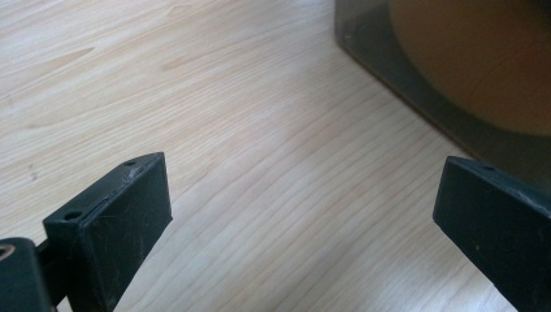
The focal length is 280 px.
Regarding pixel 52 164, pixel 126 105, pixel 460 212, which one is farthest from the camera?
pixel 126 105

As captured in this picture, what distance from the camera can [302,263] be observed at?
13.5 centimetres

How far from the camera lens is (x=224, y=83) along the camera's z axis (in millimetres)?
192

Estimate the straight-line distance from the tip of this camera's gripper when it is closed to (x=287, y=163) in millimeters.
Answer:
49

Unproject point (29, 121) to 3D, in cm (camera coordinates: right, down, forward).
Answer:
(-15.7, -2.2, 17.9)

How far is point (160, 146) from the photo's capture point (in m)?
0.17

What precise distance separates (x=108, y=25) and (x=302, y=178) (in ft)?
0.67

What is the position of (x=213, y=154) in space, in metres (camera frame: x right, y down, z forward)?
(-0.035, -0.001, 0.165)

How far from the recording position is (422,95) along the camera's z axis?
0.17 m

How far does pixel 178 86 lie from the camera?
0.19 m

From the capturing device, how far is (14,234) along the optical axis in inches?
5.64

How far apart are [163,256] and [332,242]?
0.273 ft

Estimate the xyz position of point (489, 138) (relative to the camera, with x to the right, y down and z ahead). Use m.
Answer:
(0.114, -0.009, 0.148)

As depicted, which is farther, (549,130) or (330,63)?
(330,63)

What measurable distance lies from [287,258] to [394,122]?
0.341ft

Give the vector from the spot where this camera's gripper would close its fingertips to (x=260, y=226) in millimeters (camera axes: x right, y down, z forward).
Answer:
(-18, 30, 31)

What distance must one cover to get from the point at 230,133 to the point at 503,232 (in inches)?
5.35

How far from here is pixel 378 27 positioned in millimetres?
173

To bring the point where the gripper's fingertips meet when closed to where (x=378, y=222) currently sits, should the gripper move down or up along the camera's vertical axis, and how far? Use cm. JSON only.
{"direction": "down", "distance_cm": 2.8}

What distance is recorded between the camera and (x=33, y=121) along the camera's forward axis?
17.9 cm

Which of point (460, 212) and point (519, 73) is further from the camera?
point (519, 73)

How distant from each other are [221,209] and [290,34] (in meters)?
0.14

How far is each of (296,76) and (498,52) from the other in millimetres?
109

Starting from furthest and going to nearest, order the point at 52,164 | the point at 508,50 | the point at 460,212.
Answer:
the point at 52,164 → the point at 508,50 → the point at 460,212

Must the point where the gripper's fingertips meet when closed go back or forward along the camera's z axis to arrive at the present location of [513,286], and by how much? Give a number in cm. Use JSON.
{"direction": "back", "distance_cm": 4.5}

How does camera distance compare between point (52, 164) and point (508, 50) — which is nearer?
point (508, 50)

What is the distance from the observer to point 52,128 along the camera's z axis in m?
0.18
